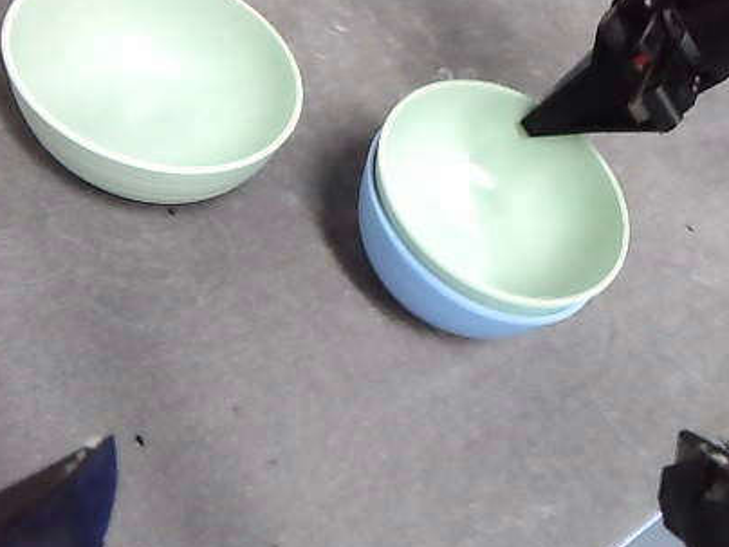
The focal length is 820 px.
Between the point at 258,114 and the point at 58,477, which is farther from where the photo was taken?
the point at 258,114

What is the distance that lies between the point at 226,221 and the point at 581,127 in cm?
19.7

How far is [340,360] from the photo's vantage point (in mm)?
407

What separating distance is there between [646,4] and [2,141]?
322mm

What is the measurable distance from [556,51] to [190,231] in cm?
34.6

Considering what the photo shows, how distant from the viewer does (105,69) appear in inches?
17.09

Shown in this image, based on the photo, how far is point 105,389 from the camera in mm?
358

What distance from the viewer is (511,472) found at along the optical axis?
15.95 inches

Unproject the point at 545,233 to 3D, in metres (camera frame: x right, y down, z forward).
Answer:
(0.101, -0.022, 0.455)

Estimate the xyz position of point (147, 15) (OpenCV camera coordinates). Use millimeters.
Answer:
(-113, -134, 438)

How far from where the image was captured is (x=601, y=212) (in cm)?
43.7

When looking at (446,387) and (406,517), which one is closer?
(406,517)

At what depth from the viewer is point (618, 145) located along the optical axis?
58.8cm

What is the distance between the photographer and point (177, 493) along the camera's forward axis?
1.126ft

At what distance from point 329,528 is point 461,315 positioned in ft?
0.374

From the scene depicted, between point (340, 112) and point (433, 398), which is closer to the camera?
point (433, 398)

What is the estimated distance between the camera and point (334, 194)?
467mm

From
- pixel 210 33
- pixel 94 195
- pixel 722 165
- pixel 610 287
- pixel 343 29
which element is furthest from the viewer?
pixel 722 165

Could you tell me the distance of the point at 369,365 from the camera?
411 millimetres

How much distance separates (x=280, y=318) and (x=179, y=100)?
0.136 metres

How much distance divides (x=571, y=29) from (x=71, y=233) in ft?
1.417

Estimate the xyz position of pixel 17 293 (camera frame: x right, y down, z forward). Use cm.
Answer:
(-15.2, 0.9, 36.8)

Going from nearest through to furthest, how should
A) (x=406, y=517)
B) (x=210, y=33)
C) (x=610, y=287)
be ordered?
(x=406, y=517) → (x=210, y=33) → (x=610, y=287)
